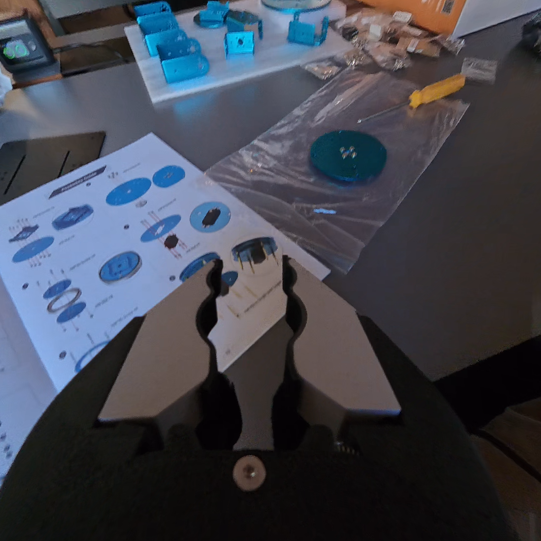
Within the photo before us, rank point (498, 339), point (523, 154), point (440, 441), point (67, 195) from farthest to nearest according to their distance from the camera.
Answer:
1. point (523, 154)
2. point (67, 195)
3. point (498, 339)
4. point (440, 441)

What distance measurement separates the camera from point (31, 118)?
1.190 feet

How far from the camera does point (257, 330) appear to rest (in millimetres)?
200

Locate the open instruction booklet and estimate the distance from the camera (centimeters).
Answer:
(101, 243), 24.4 centimeters

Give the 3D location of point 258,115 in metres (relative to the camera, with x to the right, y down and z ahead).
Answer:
(-0.018, -0.195, 0.353)

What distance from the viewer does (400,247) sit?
0.241 metres

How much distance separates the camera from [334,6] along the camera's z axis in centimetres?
48.7

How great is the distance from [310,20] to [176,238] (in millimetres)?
473

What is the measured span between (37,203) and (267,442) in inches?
12.59

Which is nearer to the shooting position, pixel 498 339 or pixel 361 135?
pixel 498 339

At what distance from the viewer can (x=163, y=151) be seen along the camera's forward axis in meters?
0.319

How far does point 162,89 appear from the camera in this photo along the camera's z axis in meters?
0.384

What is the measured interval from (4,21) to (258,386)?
0.621m

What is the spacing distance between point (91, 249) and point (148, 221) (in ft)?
0.187

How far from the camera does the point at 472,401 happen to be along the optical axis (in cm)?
17.6

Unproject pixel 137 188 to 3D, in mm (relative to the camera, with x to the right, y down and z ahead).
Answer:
(-144, -87, 285)

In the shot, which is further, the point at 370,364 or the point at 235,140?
the point at 235,140

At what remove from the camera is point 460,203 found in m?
0.266
